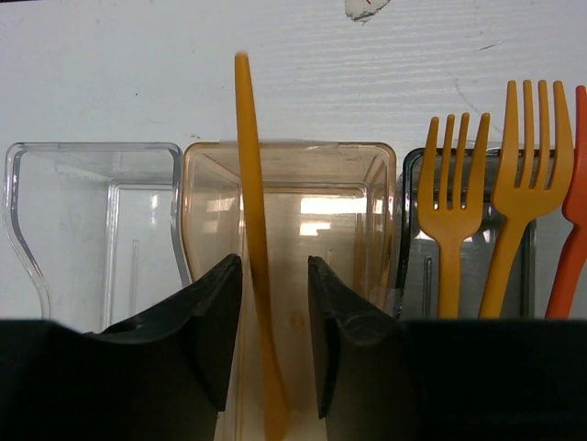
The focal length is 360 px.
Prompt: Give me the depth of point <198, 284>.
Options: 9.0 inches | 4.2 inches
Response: 4.2 inches

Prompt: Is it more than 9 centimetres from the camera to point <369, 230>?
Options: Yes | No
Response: Yes

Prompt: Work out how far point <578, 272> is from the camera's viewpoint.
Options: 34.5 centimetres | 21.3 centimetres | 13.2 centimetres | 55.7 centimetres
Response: 13.2 centimetres

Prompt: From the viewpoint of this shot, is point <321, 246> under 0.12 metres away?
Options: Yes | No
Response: No

